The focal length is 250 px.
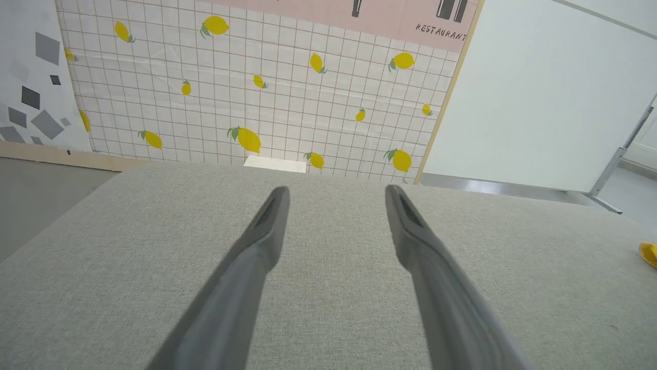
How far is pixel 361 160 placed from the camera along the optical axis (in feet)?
3.266

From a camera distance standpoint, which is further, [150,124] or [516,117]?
[516,117]

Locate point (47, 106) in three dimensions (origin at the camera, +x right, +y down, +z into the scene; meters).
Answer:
(-0.978, -0.242, 0.823)

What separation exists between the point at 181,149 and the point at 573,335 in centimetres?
109.5

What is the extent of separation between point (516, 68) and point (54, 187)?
184.3 cm

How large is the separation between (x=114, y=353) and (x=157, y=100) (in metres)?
0.888

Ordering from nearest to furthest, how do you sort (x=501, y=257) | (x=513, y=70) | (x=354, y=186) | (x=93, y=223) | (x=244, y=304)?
(x=244, y=304) → (x=93, y=223) → (x=501, y=257) → (x=354, y=186) → (x=513, y=70)

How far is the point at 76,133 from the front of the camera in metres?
0.881

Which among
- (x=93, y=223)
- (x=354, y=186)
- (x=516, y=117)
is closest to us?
(x=93, y=223)

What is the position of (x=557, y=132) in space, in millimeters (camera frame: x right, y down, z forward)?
(1135, -215, 1190)

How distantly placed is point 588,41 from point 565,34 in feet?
0.405

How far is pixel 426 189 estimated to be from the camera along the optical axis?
481mm

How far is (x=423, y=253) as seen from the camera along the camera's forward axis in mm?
75

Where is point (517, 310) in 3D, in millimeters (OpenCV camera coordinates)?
(196, 139, 248)

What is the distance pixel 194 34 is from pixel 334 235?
792mm

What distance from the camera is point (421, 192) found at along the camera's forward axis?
1.511 feet

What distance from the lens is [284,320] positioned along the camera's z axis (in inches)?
8.12

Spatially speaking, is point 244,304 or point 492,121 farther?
point 492,121

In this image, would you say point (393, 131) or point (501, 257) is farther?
point (393, 131)

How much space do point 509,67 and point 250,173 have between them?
3.861 ft

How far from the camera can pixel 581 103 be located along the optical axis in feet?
3.687

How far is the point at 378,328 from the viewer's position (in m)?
0.213

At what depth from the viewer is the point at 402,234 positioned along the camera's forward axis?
0.084 metres
